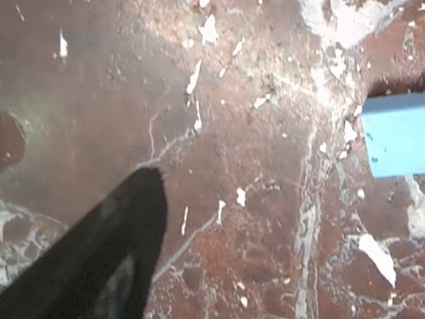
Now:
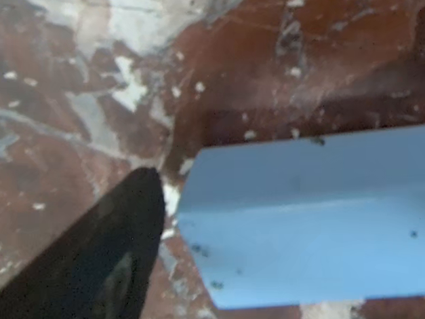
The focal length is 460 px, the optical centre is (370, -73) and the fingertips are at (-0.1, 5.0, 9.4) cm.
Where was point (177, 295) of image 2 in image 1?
[345, 198]
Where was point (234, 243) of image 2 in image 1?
[382, 132]
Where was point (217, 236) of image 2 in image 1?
[375, 127]
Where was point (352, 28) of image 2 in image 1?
out of view
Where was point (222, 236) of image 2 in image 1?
[377, 127]
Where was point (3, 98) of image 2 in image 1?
[284, 71]
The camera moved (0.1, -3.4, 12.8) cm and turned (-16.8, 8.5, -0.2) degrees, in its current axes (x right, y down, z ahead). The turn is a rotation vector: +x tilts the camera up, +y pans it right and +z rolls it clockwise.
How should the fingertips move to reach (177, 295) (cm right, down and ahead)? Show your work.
Match in image 1: (345, 198)
Lens distortion: small
Corrected for the turn = (345, 198) rotated by (16.8, -8.5, 0.2) degrees = (281, 42)
Shift in y = 42 − 295 = -253 px
Pixels from centre = 42 − (-73) = 115 px
Depth = (focal length × move down − pixels from centre × move ahead) / shift = (460 × (-3.4) − 115 × 12.8) / (-253) = (-1564 − 1472) / (-253) = -3036 / (-253) = 12.0 cm
Right of the camera ≈ -5.0 cm
Down from the camera ≈ 9.0 cm
Offset = (right, down, depth) − fingertips = (-5.0, 9.0, 12.0) − (-0.1, 5.0, 9.4) = (-4.9, 4.0, 2.6) cm
If I closed now, would that point be between the fingertips? no
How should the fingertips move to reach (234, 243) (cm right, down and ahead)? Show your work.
Match in image 1: (382, 132)
Lens distortion: small
Corrected for the turn = (382, 132) rotated by (16.8, -8.5, 0.2) degrees = (314, -14)
Shift in y = -14 − 243 = -257 px
Pixels from centre = -14 − (-73) = 59 px
Depth = (focal length × move down − pixels from centre × move ahead) / shift = (460 × (-3.4) − 59 × 12.8) / (-257) = (-1564 − 755.2) / (-257) = -2319.2 / (-257) = 9.0 cm
Right of the camera ≈ -2.7 cm
Down from the camera ≈ 5.8 cm
Offset = (right, down, depth) − fingertips = (-2.7, 5.8, 9.0) − (-0.1, 5.0, 9.4) = (-2.6, 0.8, -0.4) cm
If I closed now, would that point be between the fingertips? maybe
